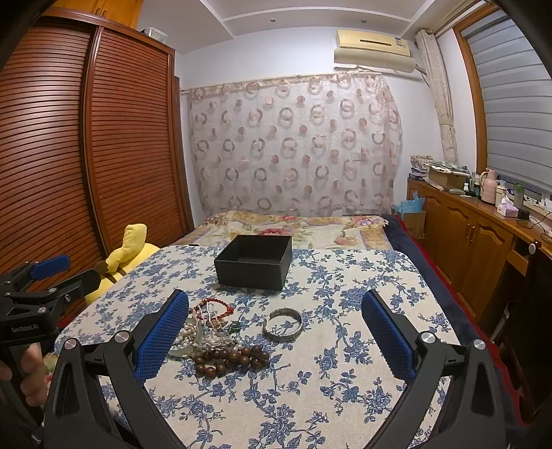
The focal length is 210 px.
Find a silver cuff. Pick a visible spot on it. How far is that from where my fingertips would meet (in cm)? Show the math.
Where the fingertips would meet: at (276, 291), depth ≈ 12.9 cm
Silver cuff: at (288, 312), depth ≈ 31.7 cm
Forward = object depth - fingertip depth = 31.7 - 12.9 = 18.8 cm
Right of the fingertips ≈ 2.0 cm
Down from the fingertips ≈ 8.8 cm
Total distance = √(forward² + right² + down²) = √(18.8² + 2.0² + 8.8²) = 20.9 cm
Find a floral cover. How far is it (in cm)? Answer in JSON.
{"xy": [313, 232], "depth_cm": 132.7}
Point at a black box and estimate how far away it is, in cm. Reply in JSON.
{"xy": [246, 253], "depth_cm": 49.1}
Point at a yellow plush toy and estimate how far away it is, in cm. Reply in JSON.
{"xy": [135, 250], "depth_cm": 67.2}
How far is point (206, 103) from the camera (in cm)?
197.7
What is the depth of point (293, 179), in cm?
216.5
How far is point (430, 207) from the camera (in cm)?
149.2
